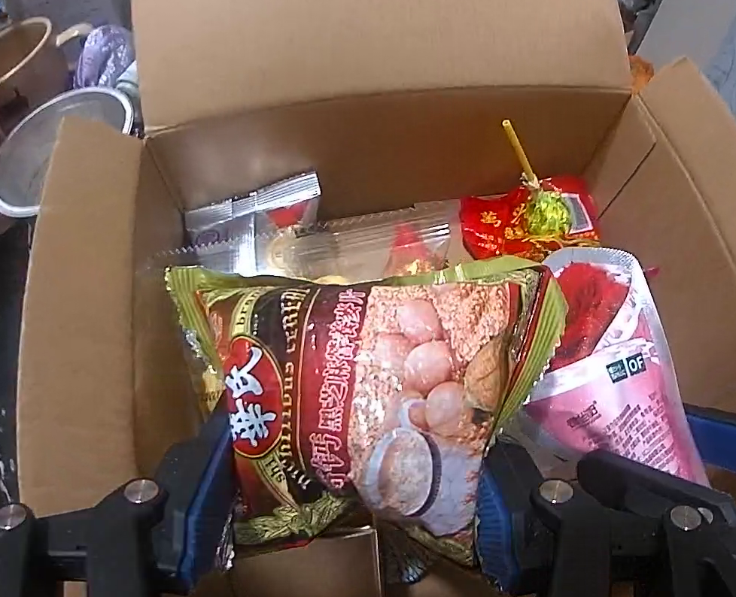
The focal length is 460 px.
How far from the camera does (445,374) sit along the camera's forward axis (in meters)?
0.088

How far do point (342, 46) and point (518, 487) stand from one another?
6.48 inches

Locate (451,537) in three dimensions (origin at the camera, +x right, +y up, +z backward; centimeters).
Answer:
(1.8, -5.1, -8.8)

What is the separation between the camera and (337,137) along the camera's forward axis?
0.629ft

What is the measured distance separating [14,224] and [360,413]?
0.293 metres

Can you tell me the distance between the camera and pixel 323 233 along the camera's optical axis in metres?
0.241

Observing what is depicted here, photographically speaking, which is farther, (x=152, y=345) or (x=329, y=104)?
(x=329, y=104)

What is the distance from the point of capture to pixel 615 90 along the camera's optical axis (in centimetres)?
19.0

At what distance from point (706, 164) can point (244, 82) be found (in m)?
0.203

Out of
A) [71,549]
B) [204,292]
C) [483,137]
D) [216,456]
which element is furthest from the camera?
[483,137]

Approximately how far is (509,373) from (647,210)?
0.567 ft

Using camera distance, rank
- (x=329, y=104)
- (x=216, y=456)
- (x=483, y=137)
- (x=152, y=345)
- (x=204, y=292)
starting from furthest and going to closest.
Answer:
(x=483, y=137)
(x=329, y=104)
(x=152, y=345)
(x=204, y=292)
(x=216, y=456)

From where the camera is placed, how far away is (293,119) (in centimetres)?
17.7

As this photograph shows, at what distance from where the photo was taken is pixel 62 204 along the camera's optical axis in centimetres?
11.9

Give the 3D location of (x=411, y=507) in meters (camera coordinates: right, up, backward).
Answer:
(0.009, -0.040, -0.083)

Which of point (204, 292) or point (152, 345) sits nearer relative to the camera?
point (204, 292)

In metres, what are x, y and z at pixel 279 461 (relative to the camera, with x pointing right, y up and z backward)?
(-0.018, -0.035, -0.092)

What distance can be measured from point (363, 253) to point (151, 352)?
126mm

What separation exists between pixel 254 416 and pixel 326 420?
0.053 feet

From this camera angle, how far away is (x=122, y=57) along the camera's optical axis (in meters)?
0.254

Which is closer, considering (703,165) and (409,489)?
(409,489)

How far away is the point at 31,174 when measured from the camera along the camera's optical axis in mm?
223

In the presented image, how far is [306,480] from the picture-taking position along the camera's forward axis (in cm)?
9.2
